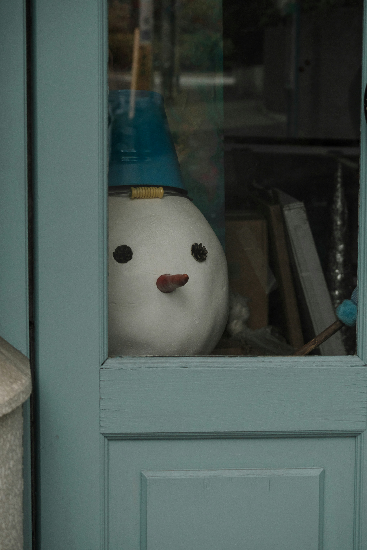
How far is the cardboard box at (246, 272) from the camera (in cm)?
411.3
